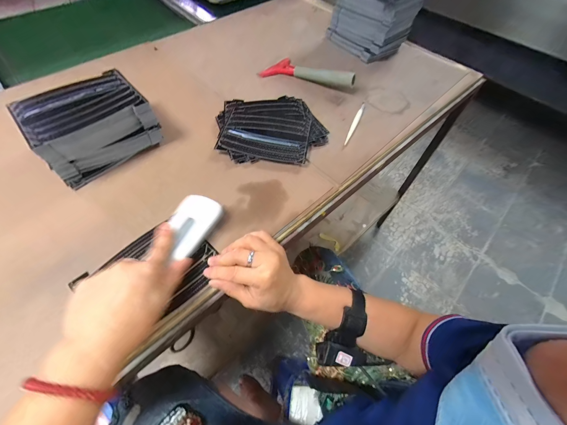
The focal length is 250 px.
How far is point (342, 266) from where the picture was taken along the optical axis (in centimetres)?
58.5

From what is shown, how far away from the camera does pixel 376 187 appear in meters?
1.034

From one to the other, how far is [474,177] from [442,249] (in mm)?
454

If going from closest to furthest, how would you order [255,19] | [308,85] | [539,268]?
1. [308,85]
2. [255,19]
3. [539,268]

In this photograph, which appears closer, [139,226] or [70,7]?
[139,226]

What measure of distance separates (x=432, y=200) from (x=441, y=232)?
0.568 ft

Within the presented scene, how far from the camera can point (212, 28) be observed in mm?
715

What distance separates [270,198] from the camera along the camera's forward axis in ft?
1.290

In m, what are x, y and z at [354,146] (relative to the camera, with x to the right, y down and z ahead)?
(0.134, -0.125, 0.469)

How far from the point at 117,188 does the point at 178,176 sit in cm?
9.0

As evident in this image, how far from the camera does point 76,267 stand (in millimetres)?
322

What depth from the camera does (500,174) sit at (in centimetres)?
128.4

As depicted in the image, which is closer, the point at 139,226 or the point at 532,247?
the point at 139,226

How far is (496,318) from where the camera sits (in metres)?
0.988

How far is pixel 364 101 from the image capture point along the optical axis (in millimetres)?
537

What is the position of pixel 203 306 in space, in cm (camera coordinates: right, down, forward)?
(-10.3, 12.1, 32.1)

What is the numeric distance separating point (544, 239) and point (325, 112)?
1.334 m

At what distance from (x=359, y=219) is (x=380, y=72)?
508mm

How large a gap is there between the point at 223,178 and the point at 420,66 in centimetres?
63.5

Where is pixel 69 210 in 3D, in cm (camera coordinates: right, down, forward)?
(-31.5, -0.3, 36.6)

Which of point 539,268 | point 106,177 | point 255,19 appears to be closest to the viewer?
point 106,177

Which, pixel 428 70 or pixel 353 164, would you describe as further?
pixel 428 70

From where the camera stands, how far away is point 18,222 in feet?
1.151
